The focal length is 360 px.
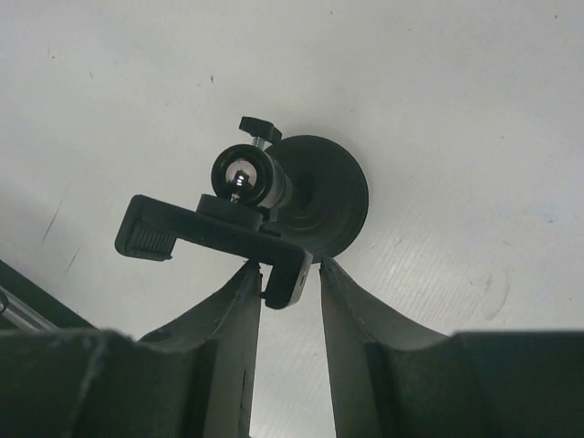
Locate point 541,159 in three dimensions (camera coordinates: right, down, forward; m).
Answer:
(0.203, -0.053, 0.288)

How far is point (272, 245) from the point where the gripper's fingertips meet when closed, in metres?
0.023

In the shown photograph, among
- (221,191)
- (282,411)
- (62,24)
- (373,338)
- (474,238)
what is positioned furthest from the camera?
(62,24)

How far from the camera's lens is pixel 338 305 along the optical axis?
9.6cm

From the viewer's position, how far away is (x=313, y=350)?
319 mm

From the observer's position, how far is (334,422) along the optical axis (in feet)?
0.299

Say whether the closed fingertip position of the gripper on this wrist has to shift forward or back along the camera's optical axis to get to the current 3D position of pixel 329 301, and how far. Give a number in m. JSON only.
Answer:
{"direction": "back", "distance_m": 0.043}

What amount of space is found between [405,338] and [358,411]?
0.053 feet

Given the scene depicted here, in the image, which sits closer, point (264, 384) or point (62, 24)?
point (264, 384)

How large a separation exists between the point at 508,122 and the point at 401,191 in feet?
0.338

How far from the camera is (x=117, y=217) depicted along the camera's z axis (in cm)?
35.2

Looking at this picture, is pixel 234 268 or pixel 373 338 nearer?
pixel 373 338

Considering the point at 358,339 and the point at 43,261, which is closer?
the point at 358,339

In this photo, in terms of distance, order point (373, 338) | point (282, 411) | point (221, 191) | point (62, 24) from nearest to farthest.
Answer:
point (373, 338), point (221, 191), point (282, 411), point (62, 24)

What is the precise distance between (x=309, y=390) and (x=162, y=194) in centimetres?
22.8

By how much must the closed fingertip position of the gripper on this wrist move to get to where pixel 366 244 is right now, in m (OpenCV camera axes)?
(0.065, 0.000, 0.162)

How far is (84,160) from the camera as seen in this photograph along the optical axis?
0.358 metres

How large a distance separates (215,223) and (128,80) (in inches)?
11.53

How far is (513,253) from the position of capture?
292 mm

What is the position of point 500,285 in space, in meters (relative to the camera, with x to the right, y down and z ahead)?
(0.172, 0.051, 0.293)

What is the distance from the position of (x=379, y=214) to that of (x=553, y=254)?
0.143 metres

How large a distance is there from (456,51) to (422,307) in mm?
219

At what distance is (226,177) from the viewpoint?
0.476ft

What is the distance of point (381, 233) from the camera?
0.309m

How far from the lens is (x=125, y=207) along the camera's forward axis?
351mm

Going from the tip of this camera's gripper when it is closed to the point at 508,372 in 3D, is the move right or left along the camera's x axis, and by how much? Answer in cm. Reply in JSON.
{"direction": "right", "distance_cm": 2.1}

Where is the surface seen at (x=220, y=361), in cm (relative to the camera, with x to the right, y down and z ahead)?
(-1.3, 2.5, 6.5)
